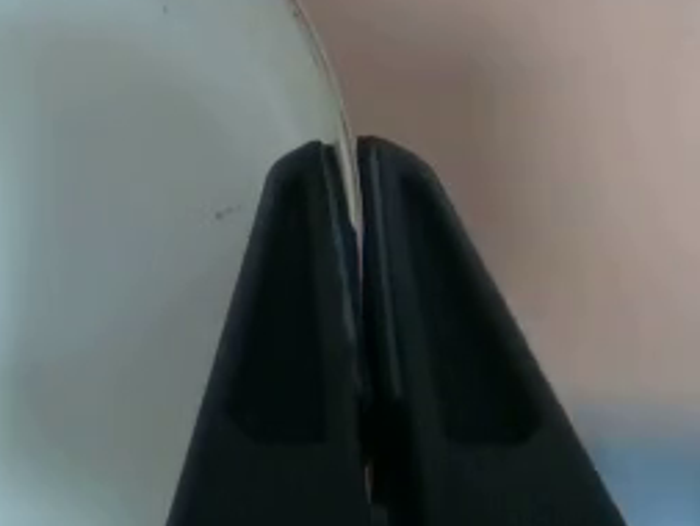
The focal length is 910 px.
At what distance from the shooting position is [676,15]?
0.682 feet

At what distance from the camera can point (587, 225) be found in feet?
0.668

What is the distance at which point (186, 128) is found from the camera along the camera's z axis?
0.155m

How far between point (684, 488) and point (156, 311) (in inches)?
4.42

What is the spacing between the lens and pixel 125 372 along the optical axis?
15.5 cm

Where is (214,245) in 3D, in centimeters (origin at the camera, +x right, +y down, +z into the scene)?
(-2.3, -0.3, 15.2)

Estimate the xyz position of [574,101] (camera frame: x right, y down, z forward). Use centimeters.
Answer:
(5.1, -3.7, 21.0)

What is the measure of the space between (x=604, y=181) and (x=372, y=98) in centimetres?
5.8

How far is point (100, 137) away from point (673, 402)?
0.126m

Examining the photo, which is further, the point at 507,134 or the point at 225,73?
the point at 507,134

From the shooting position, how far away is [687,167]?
20.1cm

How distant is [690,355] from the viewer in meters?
0.194

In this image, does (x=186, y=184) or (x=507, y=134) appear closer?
(x=186, y=184)

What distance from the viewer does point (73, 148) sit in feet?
0.522

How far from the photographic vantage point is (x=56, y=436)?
15.7 cm

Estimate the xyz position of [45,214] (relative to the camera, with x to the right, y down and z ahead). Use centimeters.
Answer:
(-5.5, -0.9, 16.0)

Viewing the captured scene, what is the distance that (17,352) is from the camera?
159 millimetres

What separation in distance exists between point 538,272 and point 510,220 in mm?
13

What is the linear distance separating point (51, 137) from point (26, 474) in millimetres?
60

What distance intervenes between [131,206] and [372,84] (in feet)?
0.281
